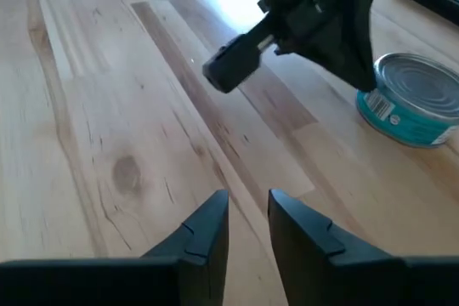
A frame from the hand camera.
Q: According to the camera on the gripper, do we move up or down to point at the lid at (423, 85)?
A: Up
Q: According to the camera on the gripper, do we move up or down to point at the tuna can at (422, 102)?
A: Up
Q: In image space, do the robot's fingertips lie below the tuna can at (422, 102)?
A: Yes
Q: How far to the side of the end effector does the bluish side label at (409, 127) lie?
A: 13.0 cm to the right
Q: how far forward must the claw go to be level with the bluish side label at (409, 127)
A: About 10.9 cm
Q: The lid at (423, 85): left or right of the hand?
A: Right
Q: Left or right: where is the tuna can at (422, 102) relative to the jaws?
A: Right
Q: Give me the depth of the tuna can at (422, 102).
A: About 20.5 cm
